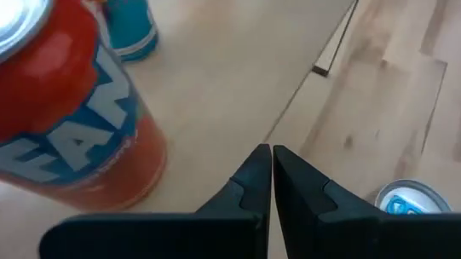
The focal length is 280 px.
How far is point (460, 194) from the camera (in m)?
0.312
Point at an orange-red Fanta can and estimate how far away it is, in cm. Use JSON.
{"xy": [48, 114], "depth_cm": 7.8}
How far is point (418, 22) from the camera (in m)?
0.452
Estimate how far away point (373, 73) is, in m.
0.398
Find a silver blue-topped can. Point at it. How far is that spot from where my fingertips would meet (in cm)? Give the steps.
Where the fingertips would meet: at (271, 156), depth ≈ 11.0 cm
Silver blue-topped can: at (410, 199), depth ≈ 18.1 cm
Forward = object depth - fingertip depth = 18.1 - 11.0 = 7.1 cm
Right of the fingertips ≈ 9.9 cm
Down from the fingertips ≈ 4.2 cm
Total distance = √(forward² + right² + down²) = √(7.1² + 9.9² + 4.2²) = 12.9 cm
